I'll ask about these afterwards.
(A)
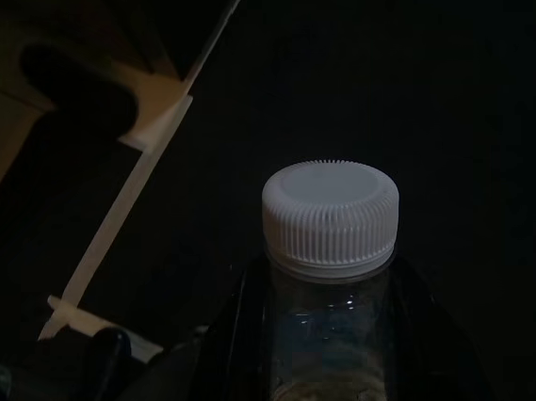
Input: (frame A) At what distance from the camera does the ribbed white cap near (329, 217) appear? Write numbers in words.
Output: seven centimetres
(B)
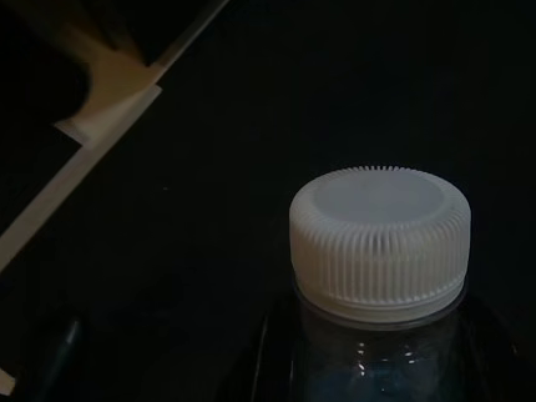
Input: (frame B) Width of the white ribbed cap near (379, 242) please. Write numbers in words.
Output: three centimetres
